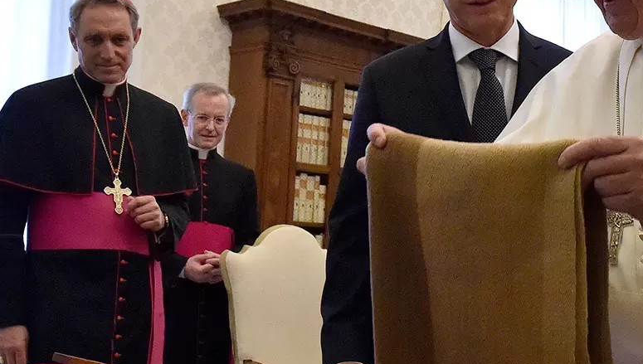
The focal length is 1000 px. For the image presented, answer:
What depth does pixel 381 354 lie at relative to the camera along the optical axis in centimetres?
124

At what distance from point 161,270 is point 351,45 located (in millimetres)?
4574

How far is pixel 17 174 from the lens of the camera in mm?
3279

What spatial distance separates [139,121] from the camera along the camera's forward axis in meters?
3.66

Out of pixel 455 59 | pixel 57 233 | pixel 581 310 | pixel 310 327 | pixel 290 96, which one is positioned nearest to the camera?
pixel 581 310

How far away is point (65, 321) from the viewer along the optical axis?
328 centimetres

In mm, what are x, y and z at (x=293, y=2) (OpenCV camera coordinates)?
(-209, -1361, 7660)

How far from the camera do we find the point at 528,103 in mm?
1771

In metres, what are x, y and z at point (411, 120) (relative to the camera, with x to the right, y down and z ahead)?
(0.18, -0.13, 2.03)

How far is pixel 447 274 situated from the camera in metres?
1.18

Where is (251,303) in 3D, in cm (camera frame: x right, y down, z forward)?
(-26, 46, 385)

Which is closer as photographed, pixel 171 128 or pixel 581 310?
pixel 581 310

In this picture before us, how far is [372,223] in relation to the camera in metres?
1.23

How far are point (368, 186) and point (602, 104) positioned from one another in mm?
666

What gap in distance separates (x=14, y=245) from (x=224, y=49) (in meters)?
4.87

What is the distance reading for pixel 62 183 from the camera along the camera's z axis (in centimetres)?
332

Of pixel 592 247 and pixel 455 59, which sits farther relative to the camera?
pixel 455 59

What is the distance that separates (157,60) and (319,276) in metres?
3.91

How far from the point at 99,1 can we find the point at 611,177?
8.90 ft

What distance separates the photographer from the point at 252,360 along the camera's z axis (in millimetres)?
3761

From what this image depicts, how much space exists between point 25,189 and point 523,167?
2.48m

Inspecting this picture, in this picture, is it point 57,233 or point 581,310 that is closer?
point 581,310

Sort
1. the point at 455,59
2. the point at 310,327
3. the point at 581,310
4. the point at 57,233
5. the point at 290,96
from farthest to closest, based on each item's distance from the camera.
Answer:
the point at 290,96 → the point at 310,327 → the point at 57,233 → the point at 455,59 → the point at 581,310
